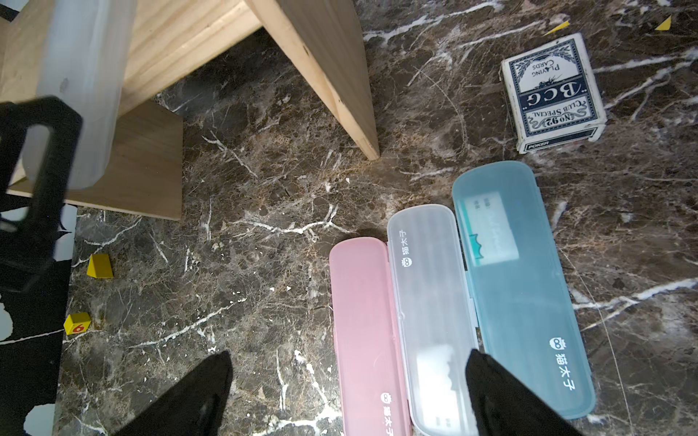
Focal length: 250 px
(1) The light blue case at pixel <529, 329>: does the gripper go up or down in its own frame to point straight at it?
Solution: Shift down.
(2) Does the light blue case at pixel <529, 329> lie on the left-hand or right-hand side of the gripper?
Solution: Right, I think.
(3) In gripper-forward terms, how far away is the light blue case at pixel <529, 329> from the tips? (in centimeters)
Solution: 9.6 cm forward.
